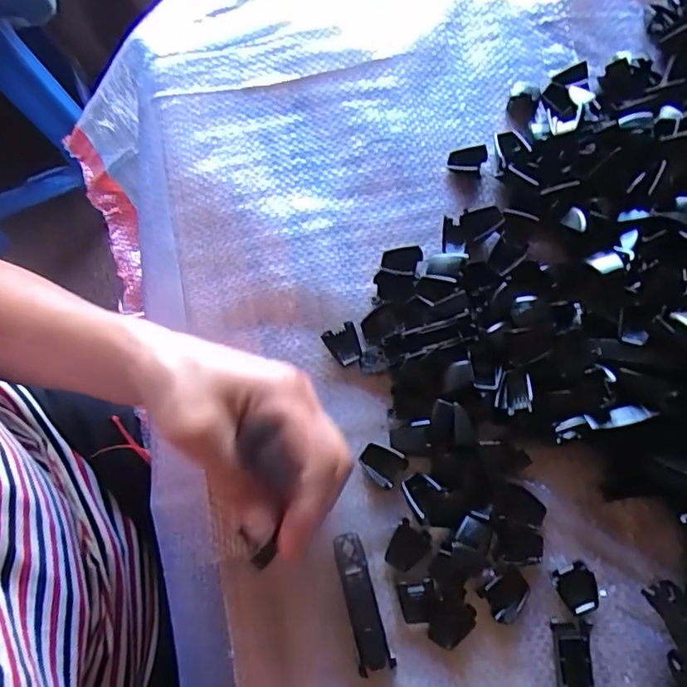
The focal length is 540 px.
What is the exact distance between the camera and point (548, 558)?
0.27 meters

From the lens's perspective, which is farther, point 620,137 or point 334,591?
point 620,137

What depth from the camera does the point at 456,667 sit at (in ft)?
0.86

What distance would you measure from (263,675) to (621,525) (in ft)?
0.64

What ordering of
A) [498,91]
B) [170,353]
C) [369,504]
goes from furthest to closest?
1. [498,91]
2. [369,504]
3. [170,353]

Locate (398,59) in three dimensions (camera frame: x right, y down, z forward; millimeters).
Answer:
(36, -186, 351)

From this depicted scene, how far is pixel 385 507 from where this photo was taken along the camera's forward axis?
11.12 inches

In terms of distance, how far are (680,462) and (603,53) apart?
26.6cm

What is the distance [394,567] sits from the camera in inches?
10.86

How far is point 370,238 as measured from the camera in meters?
0.32

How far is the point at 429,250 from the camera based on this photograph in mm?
321

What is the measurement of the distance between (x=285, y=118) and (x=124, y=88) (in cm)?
16.9

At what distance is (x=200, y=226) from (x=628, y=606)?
31.0 cm

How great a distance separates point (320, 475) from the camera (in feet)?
0.74

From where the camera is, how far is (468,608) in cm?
26.6

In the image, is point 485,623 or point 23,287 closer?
point 485,623

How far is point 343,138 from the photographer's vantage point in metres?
0.34

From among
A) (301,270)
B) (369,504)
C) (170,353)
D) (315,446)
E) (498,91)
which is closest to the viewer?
(315,446)

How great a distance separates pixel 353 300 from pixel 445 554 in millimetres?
144

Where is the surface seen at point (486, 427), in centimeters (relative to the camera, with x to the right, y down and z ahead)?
(7.9, 4.6, 29.5)

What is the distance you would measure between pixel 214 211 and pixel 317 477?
0.18m

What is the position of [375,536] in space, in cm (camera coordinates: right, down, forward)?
(1.7, 10.0, 27.9)

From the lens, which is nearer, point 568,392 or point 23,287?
point 568,392
